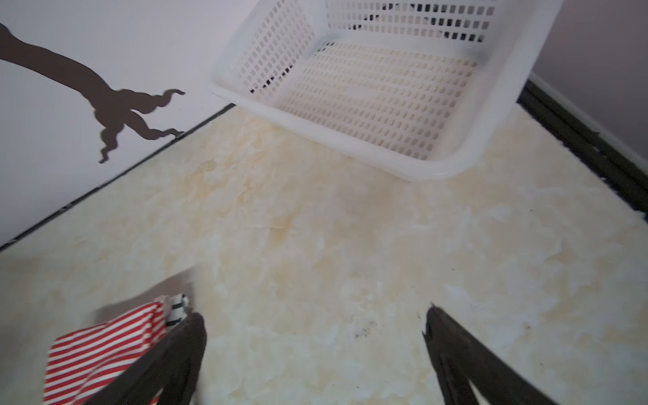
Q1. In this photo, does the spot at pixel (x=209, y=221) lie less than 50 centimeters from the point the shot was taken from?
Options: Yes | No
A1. Yes

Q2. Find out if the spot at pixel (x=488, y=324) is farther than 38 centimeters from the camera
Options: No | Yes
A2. No

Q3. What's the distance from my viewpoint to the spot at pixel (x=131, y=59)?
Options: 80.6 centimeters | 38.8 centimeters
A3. 38.8 centimeters

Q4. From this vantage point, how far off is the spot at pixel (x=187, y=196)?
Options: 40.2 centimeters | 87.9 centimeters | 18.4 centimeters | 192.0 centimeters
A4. 40.2 centimeters

